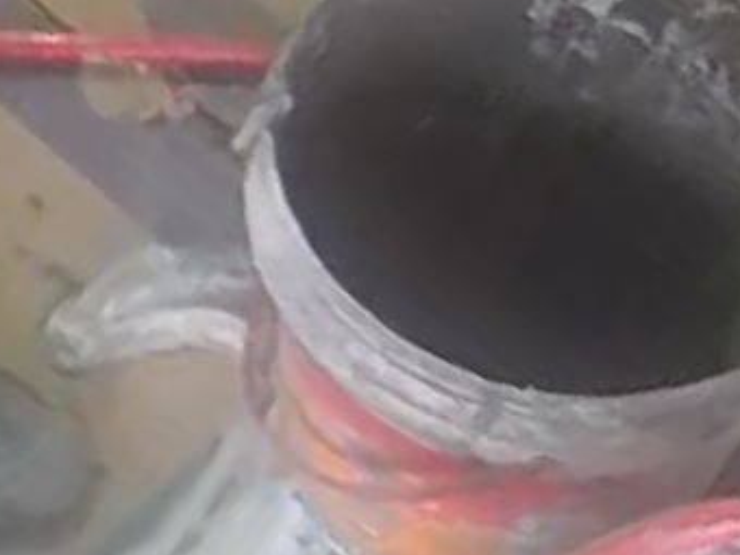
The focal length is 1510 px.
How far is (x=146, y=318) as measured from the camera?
1063 millimetres

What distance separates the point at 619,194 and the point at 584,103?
0.067 m

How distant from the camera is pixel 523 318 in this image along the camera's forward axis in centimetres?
104.1

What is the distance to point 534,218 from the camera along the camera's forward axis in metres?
1.002

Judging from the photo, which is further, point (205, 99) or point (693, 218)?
point (205, 99)

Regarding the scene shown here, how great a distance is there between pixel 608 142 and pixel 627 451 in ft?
0.934

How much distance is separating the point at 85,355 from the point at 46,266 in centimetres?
8.1

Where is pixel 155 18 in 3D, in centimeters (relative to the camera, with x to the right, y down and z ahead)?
(-17.1, -20.6, 120.2)

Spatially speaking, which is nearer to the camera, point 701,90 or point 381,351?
point 381,351

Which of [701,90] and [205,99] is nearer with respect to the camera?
[701,90]

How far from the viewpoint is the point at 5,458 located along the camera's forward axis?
0.979 metres

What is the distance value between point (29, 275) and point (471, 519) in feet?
1.474

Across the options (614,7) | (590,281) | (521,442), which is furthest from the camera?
(590,281)

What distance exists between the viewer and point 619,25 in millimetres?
876

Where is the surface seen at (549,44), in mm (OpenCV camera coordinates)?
(109, -142, 915)

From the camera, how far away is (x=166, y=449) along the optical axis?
3.356 feet

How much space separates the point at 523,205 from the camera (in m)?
0.999

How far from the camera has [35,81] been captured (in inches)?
47.11

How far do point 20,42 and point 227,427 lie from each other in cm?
38.6

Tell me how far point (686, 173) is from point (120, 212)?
1.417 ft

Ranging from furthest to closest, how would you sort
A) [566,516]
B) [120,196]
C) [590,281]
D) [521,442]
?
[120,196]
[590,281]
[566,516]
[521,442]

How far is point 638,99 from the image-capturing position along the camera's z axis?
903mm

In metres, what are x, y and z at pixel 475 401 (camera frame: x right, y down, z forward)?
(0.048, 0.056, 0.683)
